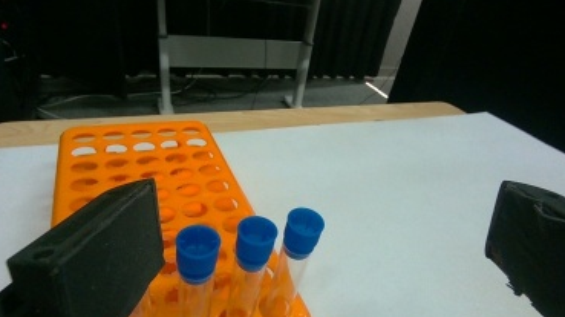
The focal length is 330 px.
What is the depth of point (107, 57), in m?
1.443
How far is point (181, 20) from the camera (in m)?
1.716
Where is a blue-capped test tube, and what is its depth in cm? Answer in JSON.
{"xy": [305, 225], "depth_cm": 14.7}
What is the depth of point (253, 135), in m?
0.428
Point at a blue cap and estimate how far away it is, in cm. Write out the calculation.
Pixel: (198, 239)
Edges: (198, 225), (198, 284)
Size in the image = 284 - 225 = 59 px
Real size ≈ 2.2 cm
Distance = focal length × real size / size in the image = 330 × 2.2 / 59 = 12.3 cm
